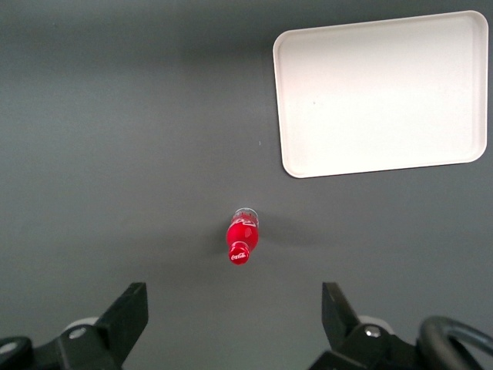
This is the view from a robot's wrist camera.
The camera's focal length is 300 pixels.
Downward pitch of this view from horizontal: 82 deg
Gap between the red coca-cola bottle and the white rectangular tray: 99 mm
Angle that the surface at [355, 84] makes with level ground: 0 deg
